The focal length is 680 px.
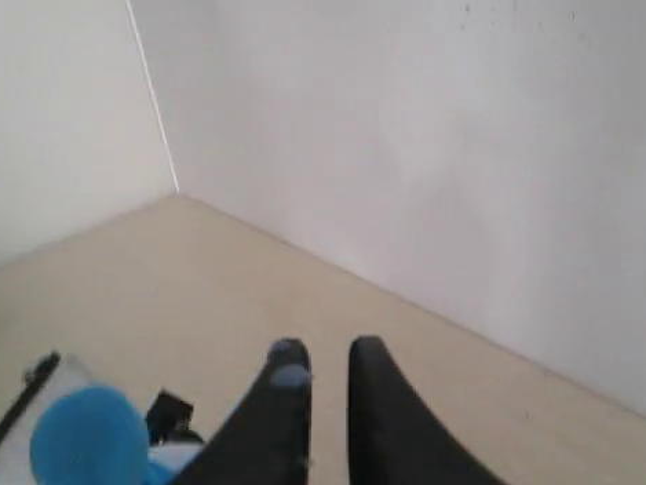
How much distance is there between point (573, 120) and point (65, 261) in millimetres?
721

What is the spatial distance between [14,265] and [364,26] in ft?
2.075

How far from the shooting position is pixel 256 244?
88.4cm

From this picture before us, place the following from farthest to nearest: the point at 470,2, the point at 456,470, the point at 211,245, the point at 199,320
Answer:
the point at 211,245, the point at 199,320, the point at 470,2, the point at 456,470

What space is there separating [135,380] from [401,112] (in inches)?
13.86

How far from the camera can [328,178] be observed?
26.99 inches

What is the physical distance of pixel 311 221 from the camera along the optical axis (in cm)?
75.0

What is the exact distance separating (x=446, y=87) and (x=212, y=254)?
0.459 meters

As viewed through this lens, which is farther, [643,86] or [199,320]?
[199,320]

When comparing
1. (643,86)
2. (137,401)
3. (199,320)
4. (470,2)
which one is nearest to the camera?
(643,86)

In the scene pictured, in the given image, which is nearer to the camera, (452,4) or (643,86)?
(643,86)

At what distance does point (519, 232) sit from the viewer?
0.511 meters

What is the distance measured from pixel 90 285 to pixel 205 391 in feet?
1.002

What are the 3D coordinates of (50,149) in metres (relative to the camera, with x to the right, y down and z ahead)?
(-0.347, -0.119, 0.869)

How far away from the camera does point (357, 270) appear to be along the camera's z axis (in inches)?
28.56

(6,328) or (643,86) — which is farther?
(6,328)

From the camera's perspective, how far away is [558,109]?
1.435ft

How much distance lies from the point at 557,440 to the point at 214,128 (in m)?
0.540

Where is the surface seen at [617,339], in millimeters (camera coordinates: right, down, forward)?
(206, 68, 480)

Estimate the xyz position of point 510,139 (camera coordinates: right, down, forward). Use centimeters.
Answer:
(13.4, -7.3, 48.0)

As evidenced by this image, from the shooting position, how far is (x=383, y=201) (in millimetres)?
630

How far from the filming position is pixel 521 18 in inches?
16.91

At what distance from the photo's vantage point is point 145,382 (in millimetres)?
649
